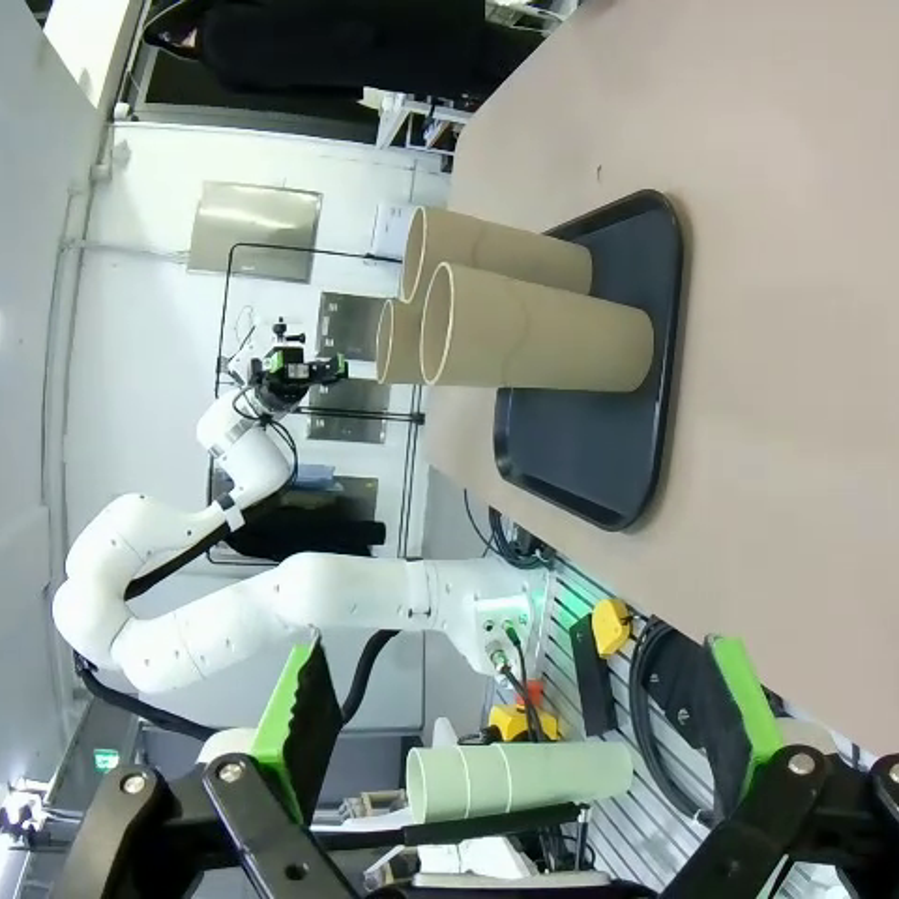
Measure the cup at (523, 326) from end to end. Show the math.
True size ≈ 17.0 cm
Opposite edges: (422, 323), (653, 331)
Apparent size = √((653 − 422)² + (331 − 323)²) = 231 px
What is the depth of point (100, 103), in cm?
327.2
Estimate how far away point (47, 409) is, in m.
3.491
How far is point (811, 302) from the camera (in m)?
0.339
